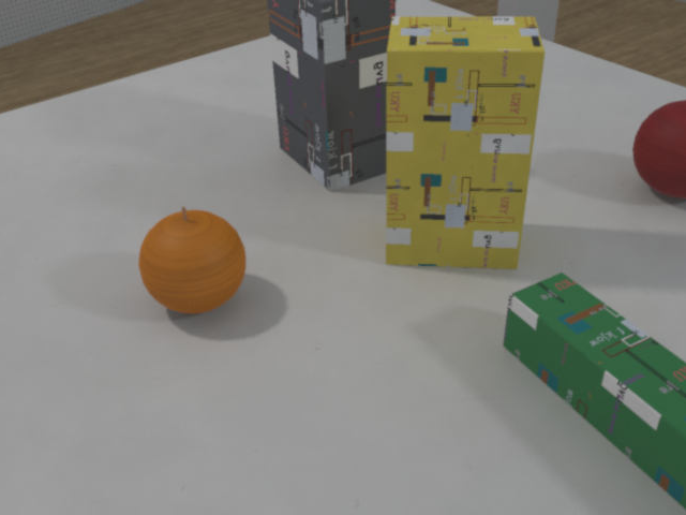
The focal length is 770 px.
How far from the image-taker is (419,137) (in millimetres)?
495

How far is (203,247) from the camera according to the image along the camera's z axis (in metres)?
0.48

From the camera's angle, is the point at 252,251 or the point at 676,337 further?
the point at 252,251

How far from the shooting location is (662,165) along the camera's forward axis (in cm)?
58.5

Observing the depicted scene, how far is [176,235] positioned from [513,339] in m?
0.22

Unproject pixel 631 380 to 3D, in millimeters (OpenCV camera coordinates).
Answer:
(149, 63, 400)

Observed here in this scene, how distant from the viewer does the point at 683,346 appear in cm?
48.1

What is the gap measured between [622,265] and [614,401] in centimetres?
16.8

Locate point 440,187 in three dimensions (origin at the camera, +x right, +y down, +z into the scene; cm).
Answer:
(6.5, -4.7, 51.5)

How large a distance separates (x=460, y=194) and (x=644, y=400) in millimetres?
187

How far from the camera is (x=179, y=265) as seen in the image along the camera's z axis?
1.569 ft

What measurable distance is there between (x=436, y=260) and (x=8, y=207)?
36.0 cm

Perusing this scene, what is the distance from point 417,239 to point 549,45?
18.03 inches

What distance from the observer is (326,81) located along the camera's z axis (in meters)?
0.58

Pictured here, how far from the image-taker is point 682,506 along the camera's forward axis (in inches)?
15.25

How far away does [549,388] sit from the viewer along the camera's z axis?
45.5 centimetres

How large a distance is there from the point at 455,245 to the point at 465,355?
93 mm

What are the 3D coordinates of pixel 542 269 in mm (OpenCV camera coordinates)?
(142, 9, 548)

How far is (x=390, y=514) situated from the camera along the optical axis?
1.273ft
